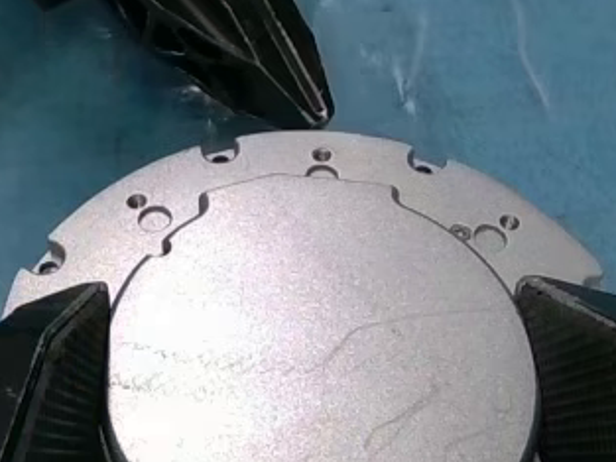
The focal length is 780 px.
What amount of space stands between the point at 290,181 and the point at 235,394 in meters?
0.035

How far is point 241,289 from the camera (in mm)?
99

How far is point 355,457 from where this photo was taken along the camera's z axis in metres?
0.086

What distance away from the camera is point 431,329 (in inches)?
3.84

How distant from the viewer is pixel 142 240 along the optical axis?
0.356 feet

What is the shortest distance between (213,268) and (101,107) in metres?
0.107

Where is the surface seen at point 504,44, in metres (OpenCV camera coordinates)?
(0.051, -0.049, 0.210)

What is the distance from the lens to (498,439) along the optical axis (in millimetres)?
89

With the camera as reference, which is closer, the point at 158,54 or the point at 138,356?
the point at 138,356

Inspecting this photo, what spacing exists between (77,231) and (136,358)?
1.04 inches

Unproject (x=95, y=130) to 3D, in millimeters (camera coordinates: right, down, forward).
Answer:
(-52, -25, 189)

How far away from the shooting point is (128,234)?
0.109m

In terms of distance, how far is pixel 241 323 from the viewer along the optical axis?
96 mm

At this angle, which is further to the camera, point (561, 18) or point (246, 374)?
point (561, 18)

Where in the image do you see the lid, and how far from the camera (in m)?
(321,350), 0.094 m

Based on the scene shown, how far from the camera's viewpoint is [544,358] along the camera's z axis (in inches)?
3.83

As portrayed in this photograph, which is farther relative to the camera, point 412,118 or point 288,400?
point 412,118
